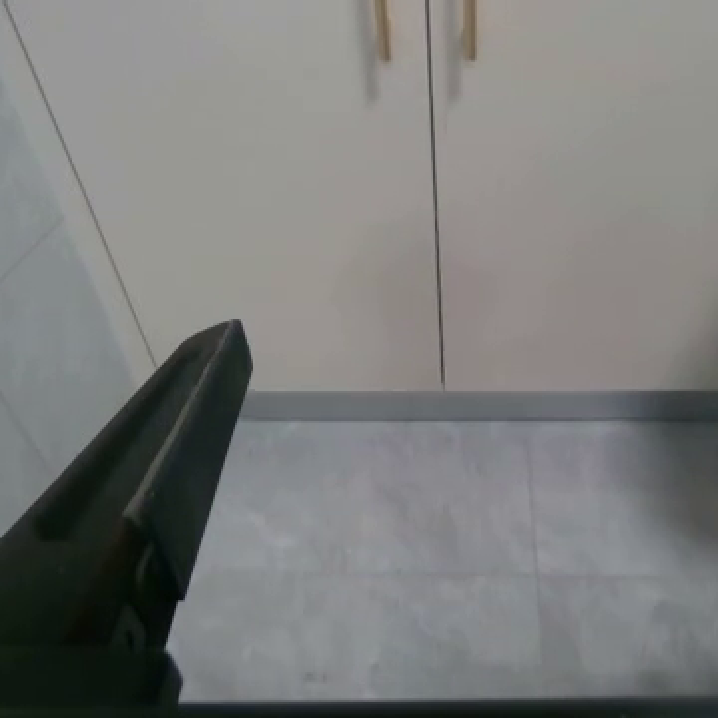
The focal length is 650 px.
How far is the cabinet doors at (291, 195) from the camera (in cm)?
75.9
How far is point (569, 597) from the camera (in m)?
0.830
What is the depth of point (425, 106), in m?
0.686
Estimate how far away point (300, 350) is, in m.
0.912
